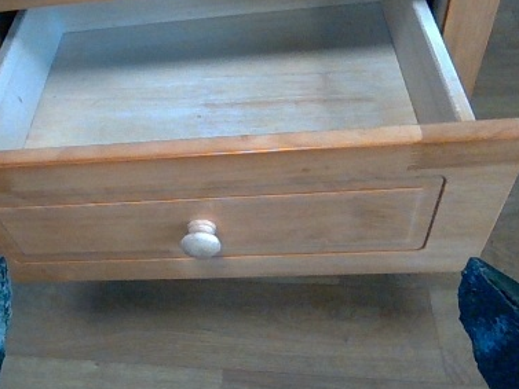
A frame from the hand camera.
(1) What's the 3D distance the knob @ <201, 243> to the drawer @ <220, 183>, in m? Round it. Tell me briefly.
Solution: As the crow flies, the knob @ <201, 243> to the drawer @ <220, 183> is 0.04 m.
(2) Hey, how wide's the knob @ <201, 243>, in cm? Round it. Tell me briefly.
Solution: The real width of the knob @ <201, 243> is roughly 2 cm.
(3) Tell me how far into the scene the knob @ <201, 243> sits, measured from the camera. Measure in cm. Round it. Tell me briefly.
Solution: The knob @ <201, 243> lies at roughly 34 cm from the camera.
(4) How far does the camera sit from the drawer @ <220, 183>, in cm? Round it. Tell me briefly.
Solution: The range from the camera to the drawer @ <220, 183> is 32 cm.
